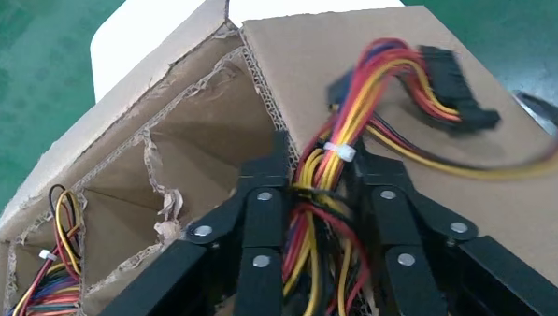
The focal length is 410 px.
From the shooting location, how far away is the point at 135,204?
0.320m

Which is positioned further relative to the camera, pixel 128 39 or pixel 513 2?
pixel 513 2

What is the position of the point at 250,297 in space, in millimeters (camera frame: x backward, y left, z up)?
(-88, 6, -30)

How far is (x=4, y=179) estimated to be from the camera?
8.307ft

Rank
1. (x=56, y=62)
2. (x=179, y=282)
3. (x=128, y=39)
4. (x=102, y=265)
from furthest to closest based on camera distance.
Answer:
(x=56, y=62) → (x=128, y=39) → (x=102, y=265) → (x=179, y=282)

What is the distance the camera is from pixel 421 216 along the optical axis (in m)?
0.115

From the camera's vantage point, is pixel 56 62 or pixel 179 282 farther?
pixel 56 62

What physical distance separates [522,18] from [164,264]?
4.193 ft

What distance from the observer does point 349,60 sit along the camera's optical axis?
219 mm

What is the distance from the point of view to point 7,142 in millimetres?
2686

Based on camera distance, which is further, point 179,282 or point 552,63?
point 552,63

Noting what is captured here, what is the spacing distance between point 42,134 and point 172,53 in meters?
2.629

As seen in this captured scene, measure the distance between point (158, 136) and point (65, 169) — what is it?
7.7 centimetres

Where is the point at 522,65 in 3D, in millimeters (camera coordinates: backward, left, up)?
(-1042, -647, 244)

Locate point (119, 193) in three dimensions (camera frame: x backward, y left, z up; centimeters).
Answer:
(-30.7, 11.9, -2.6)

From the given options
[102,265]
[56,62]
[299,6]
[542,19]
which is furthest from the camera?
[56,62]

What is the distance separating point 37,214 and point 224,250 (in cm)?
24.7

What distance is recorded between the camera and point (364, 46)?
22.9 cm

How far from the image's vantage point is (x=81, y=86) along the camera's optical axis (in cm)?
250.5

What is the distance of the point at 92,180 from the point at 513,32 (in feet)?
3.844

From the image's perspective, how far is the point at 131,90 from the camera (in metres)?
0.293

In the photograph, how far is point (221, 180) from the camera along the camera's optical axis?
0.300m

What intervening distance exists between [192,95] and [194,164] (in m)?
0.049
